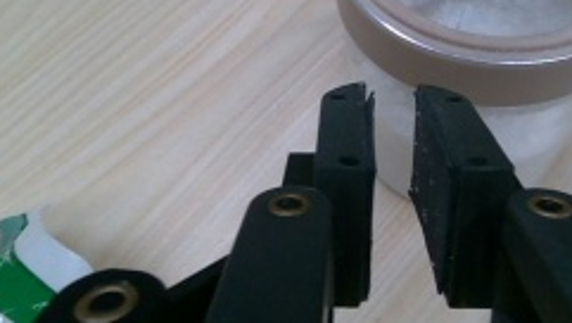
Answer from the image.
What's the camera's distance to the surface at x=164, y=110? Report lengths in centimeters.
22.4 centimeters.
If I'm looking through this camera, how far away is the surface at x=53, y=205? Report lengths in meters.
0.214 meters.
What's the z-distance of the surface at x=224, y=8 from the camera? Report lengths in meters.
0.245 meters.
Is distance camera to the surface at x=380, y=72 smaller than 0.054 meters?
Nope.
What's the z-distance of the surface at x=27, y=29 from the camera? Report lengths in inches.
10.2 inches.
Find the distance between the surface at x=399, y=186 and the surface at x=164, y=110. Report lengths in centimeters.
10.6 centimeters.
